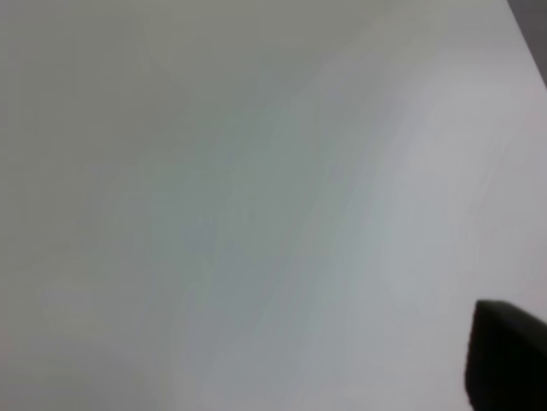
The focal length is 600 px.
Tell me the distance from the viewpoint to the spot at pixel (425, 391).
Around 379 mm.
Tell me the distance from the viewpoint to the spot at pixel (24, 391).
Around 355 mm.
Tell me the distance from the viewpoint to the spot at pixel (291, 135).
Around 494 mm.
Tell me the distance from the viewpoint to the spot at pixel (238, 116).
Around 501 mm.
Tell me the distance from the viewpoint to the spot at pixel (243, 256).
Around 423 mm.
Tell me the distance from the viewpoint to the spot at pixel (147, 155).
Around 468 mm.
